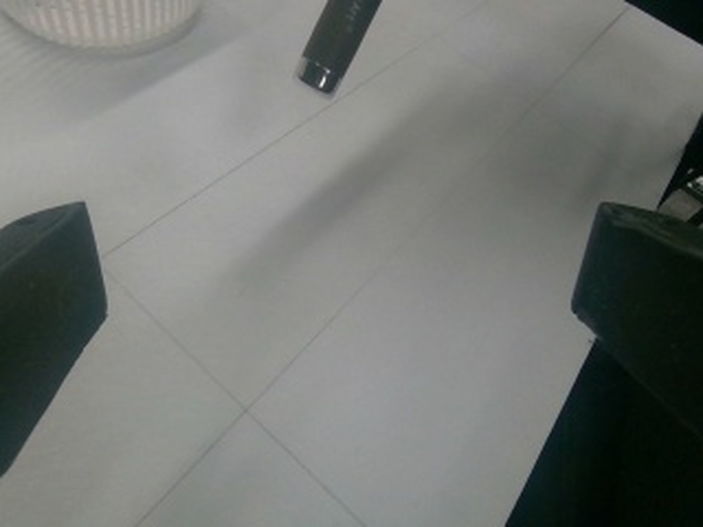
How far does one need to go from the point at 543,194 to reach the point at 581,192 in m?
0.032

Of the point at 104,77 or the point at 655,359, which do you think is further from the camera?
the point at 104,77

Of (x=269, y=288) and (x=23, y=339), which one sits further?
(x=269, y=288)

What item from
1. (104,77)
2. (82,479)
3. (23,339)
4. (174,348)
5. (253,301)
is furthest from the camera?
(104,77)

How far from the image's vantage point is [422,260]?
258 mm

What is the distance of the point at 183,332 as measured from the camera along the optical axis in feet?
0.650

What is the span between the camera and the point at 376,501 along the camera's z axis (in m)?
0.189

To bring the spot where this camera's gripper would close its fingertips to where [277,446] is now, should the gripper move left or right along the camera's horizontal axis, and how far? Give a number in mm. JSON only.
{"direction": "left", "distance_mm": 24}

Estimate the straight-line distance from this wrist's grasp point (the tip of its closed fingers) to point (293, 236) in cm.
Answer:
13.6

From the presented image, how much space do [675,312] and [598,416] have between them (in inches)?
7.72

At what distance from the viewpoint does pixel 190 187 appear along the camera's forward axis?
23.6 cm

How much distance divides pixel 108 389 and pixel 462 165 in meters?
0.235

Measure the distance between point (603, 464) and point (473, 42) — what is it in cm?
30.9

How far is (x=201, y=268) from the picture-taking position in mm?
216

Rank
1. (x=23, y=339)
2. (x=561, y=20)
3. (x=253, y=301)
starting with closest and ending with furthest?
(x=23, y=339) < (x=253, y=301) < (x=561, y=20)

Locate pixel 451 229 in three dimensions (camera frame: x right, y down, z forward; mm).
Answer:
(55, -19, 275)

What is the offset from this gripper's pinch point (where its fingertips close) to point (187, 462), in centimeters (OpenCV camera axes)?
(-5.6, 8.0, 6.6)

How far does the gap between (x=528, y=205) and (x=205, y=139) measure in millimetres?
198

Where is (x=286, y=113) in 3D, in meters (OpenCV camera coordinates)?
(-0.039, -0.090, 0.284)

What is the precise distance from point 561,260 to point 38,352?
0.280m

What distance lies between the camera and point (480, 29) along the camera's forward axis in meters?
0.398

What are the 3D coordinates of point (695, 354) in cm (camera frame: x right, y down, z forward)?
(4.7, 1.2, 6.9)

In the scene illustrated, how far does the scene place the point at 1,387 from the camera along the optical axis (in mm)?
58

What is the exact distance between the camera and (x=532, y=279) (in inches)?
10.82

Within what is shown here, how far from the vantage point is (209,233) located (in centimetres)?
22.6

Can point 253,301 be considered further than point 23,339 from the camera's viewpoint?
Yes

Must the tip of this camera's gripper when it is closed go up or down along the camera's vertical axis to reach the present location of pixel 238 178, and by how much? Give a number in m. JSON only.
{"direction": "up", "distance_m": 0.040}
